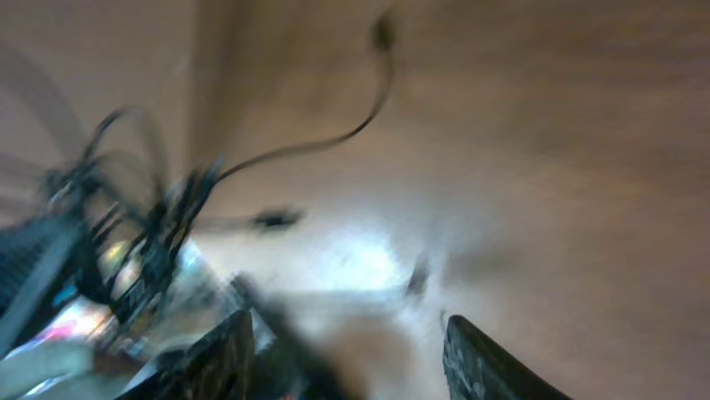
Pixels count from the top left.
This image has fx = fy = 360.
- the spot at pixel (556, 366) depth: 21.0cm
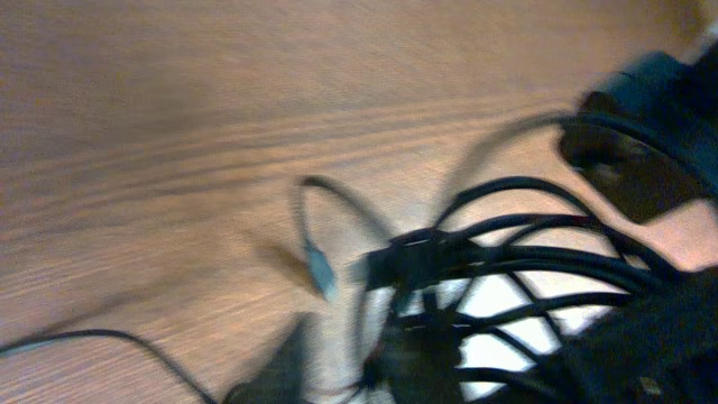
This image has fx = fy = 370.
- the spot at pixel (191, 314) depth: 19.8cm
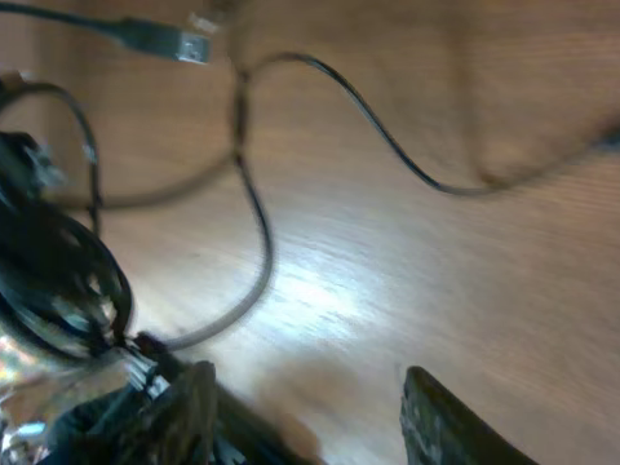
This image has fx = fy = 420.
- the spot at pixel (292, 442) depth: 34.3cm
